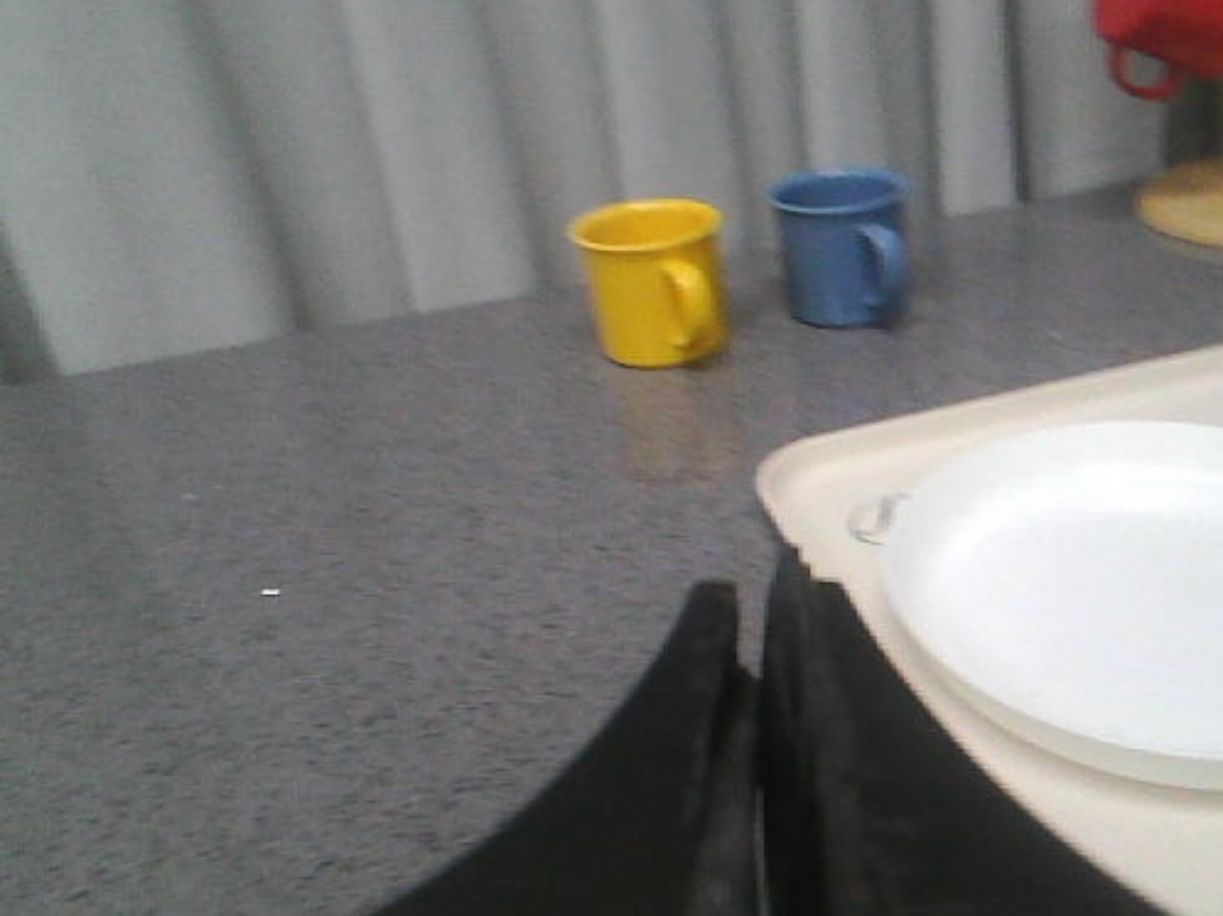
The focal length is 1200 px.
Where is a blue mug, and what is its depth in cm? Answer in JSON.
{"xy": [838, 214], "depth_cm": 60.7}
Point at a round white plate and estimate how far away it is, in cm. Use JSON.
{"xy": [1177, 605], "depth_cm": 39.5}
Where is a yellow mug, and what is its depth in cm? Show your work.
Location: (659, 305)
Edges: (589, 287), (721, 278)
Size in the image = √((721 - 589)² + (287 - 278)²) = 132 px
Actual size ≈ 6.7 cm
Depth = focal length · actual size / size in the image = 1200 · 6.7 / 132 = 60.9 cm
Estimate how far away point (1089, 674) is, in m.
0.370
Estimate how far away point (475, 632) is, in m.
0.425
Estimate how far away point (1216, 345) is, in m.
0.576
